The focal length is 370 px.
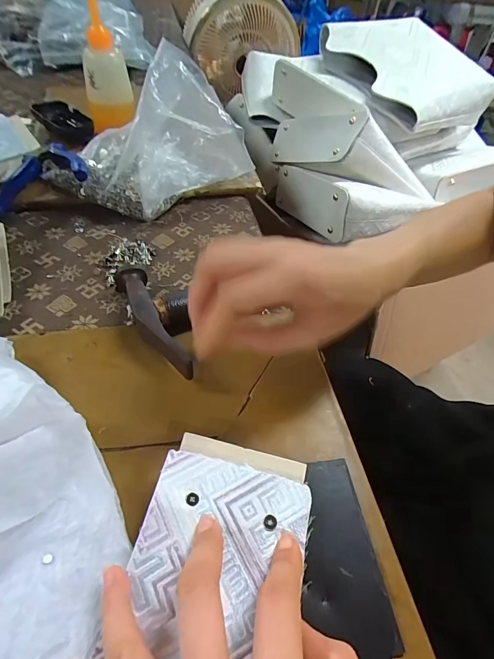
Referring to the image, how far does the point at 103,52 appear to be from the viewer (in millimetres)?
486

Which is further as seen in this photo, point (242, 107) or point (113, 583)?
point (242, 107)

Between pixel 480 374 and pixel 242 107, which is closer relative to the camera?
pixel 242 107

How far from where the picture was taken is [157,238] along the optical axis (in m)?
0.415

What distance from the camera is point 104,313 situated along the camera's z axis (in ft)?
1.121

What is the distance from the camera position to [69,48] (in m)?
0.681

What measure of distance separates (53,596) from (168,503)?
0.071 meters

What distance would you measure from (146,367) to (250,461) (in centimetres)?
11.0

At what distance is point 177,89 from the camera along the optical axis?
40.0 centimetres

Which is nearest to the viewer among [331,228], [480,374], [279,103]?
[331,228]

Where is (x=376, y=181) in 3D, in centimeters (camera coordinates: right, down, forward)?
(22.3, -25.5, 63.2)

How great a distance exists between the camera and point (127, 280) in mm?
336

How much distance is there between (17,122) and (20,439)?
380 mm

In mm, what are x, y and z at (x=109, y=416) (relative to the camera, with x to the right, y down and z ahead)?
(-99, 63, 263)

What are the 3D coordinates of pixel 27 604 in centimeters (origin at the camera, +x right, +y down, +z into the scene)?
(-11.3, 14.1, 18.8)

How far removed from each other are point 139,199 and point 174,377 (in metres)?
0.250

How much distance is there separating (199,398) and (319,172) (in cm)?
54.9

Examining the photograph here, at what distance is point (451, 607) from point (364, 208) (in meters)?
0.511

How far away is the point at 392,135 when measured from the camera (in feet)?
2.400

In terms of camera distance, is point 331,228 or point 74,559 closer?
point 74,559

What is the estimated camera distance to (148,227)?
43.0cm

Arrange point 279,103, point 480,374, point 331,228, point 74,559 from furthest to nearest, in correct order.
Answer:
point 480,374 > point 279,103 > point 331,228 > point 74,559

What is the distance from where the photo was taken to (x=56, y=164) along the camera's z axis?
0.461 meters
